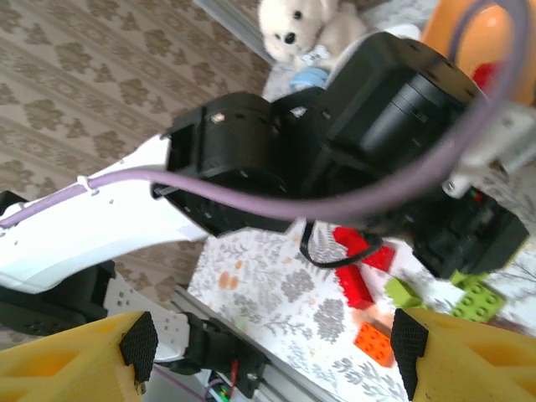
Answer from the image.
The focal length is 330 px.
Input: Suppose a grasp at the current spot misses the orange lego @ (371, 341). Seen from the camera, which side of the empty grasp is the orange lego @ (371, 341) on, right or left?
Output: right
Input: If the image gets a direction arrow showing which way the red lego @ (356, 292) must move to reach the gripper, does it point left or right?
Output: left
